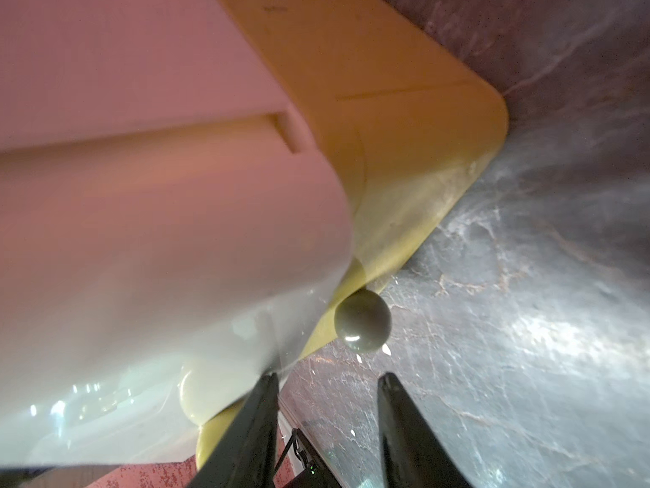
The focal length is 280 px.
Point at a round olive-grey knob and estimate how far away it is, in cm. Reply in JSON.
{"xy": [363, 311], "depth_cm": 13.4}
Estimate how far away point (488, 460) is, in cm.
14.6
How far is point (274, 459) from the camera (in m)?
0.091
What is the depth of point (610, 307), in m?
0.086
